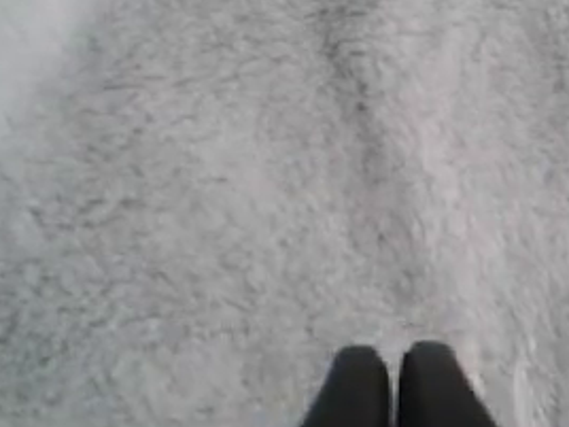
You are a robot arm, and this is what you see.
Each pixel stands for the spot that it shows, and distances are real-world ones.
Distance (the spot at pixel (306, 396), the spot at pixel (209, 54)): 0.055 metres
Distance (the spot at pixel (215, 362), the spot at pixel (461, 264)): 0.041 metres
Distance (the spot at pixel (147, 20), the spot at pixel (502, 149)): 0.058 metres
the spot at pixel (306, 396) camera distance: 0.164 metres
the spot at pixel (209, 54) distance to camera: 0.162 metres
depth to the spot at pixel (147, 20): 0.162 metres
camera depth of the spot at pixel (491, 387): 0.163 metres
